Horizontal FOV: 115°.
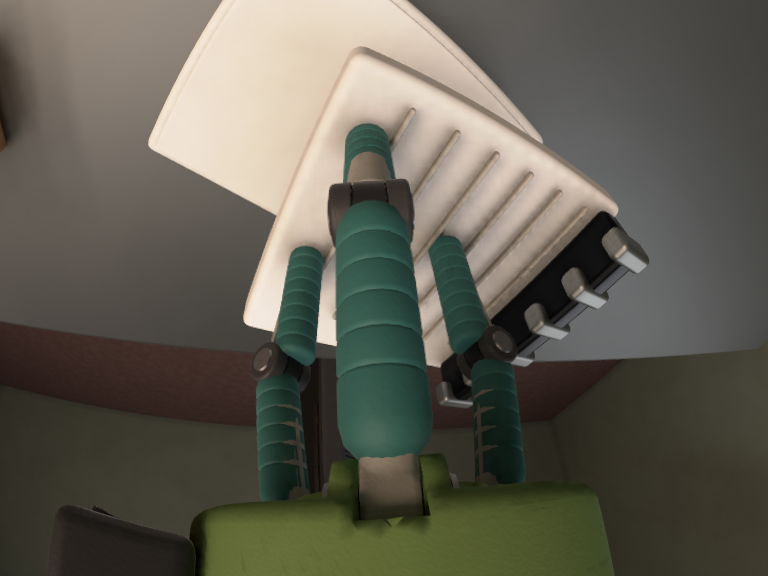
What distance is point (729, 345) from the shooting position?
0.637 metres

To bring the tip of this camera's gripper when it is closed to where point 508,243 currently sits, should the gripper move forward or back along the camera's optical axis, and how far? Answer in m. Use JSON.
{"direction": "forward", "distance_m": 0.023}

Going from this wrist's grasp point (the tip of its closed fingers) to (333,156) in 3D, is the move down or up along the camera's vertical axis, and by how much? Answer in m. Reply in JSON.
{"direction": "up", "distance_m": 0.026}

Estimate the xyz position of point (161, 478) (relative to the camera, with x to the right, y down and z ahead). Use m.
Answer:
(-1.492, 1.277, 2.033)

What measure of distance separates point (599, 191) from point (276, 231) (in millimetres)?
133

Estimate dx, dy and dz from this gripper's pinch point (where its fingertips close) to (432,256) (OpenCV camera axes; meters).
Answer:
(0.022, 0.005, 0.012)

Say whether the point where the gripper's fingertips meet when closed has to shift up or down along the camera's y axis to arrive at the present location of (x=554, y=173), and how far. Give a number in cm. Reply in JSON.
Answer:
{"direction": "up", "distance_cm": 2.6}

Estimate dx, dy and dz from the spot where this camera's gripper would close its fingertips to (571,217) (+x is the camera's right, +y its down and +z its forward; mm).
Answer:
(82, -13, 14)

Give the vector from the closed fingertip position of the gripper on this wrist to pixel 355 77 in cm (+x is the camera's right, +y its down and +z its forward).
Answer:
(-0.5, -4.5, -3.2)

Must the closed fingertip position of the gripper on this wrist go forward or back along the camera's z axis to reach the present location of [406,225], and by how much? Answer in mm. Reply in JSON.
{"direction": "back", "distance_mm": 62}

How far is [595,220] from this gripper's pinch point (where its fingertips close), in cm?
9.4

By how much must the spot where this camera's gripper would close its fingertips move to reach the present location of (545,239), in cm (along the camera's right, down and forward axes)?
(7.3, -0.4, 2.3)

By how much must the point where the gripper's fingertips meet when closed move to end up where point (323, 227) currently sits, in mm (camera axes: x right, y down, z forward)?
(-19, -6, 9)

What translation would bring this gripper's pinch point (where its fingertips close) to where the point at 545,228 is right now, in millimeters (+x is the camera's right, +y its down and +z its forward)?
(71, -8, 18)

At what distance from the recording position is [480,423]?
0.326ft

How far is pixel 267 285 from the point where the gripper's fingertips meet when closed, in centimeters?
5.9

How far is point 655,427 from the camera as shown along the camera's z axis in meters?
1.909

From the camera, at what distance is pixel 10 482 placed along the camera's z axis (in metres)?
1.541

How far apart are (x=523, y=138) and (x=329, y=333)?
0.424 feet

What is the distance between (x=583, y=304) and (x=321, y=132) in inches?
4.86
